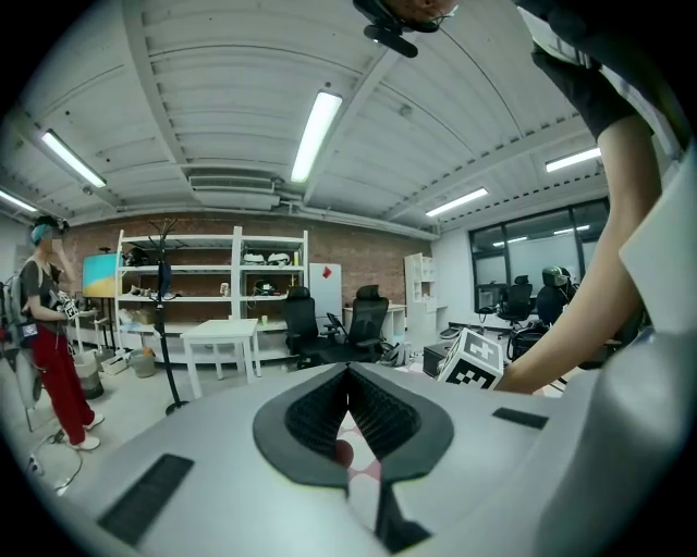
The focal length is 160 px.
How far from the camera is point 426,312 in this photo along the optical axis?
3.637 metres

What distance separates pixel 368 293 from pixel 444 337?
2585 mm

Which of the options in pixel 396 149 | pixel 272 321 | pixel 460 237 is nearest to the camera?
pixel 396 149

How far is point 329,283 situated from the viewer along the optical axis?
2.637 m

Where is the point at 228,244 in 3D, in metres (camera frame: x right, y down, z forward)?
(-1.930, -0.602, 2.275)

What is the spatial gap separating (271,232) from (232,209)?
0.838 metres

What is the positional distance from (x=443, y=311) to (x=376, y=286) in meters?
3.737

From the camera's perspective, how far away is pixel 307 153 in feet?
4.853

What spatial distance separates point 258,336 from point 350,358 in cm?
198.0

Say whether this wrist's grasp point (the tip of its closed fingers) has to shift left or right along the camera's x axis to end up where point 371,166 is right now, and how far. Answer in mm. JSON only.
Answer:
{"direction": "right", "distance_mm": 353}

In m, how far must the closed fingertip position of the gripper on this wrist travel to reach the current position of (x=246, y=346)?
1.472

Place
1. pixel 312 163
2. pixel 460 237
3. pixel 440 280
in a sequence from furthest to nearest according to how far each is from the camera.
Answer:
pixel 440 280 → pixel 460 237 → pixel 312 163

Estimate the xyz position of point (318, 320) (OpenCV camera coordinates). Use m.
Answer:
(-0.467, 0.610, 2.517)

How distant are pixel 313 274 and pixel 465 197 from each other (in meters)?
2.855

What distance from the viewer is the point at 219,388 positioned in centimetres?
143.6

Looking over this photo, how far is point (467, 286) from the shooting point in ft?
12.749

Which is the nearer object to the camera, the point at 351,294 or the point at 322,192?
the point at 322,192

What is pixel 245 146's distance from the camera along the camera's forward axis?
1.562 metres

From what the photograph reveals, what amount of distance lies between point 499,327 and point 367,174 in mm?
4579

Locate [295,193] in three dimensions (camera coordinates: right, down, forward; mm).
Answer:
(-953, -1605, 2698)

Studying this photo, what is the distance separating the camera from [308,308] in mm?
2270

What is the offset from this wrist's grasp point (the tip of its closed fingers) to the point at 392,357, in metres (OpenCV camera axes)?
(0.632, 1.050, 2.115)

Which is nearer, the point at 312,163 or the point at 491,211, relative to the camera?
the point at 312,163

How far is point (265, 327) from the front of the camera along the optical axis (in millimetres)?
2133

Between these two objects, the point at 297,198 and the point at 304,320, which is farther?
the point at 297,198

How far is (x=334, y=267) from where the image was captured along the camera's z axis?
2700 millimetres

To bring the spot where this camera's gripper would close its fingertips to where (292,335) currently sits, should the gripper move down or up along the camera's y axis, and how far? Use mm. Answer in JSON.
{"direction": "down", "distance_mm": 537}
